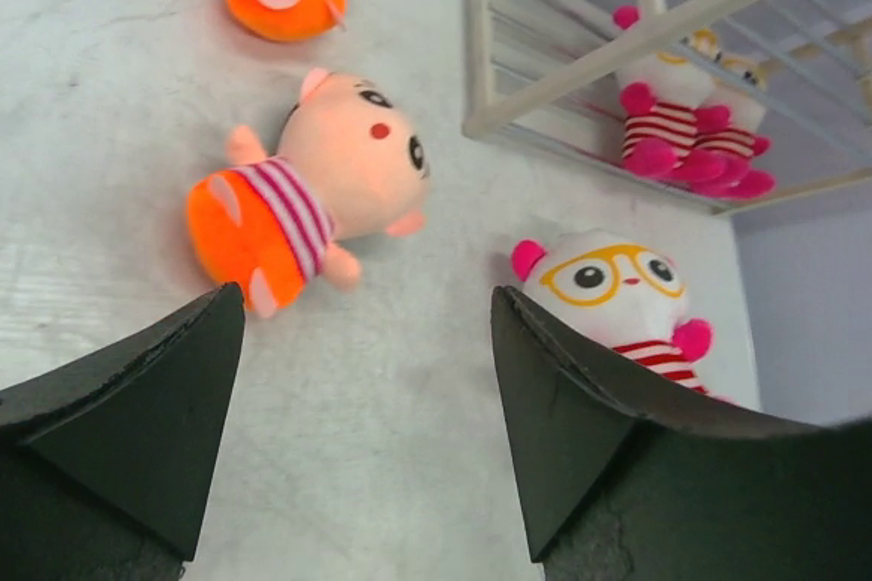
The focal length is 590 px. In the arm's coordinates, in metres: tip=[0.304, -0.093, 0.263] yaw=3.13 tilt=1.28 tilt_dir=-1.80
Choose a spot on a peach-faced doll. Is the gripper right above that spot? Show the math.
Peach-faced doll: at (310, 199)
Where the gripper would land: (136, 364)
Offset right in the picture ≈ 0.068 m
Offset up in the picture ≈ 0.095 m
Picture right, in the arm's axes = (cos(yaw), sin(yaw)) = (cos(3.13), sin(3.13)) = (-1.000, 0.012)
Picture up, in the arm's axes = (-sin(yaw), cos(yaw)) = (-0.012, -1.000)
Move = offset right × picture right + offset up × picture up = 0.068 × (-1.000, 0.012) + 0.095 × (-0.012, -1.000) = (-0.069, -0.094) m
Target = tip + move = (0.304, -0.093) + (-0.069, -0.094) = (0.235, -0.187) m
Distance to move = √((-0.069)² + (-0.094)²) = 0.117 m
Lined up (within 0.02 m)? 0.117 ≥ 0.02, so no
